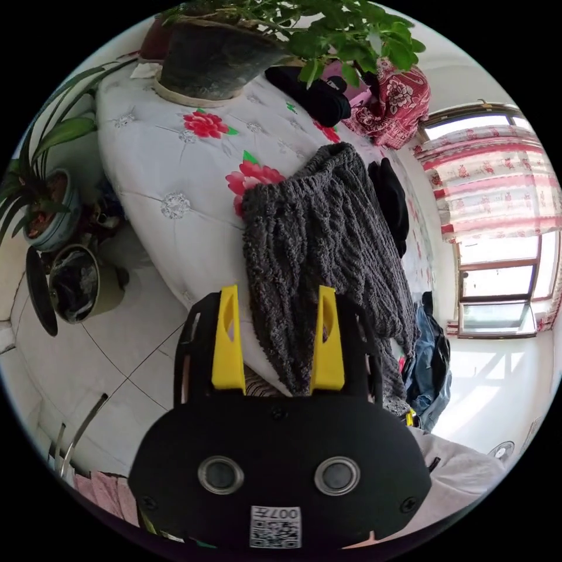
- Estimate depth: the surface at (404, 264).
- Around 69.9 cm
- How far does the surface at (264, 283) lie from the point of view of this shot?
- Around 19.7 cm
- I wonder if the surface at (297, 312) is further away from the camera than the surface at (410, 250).
- No
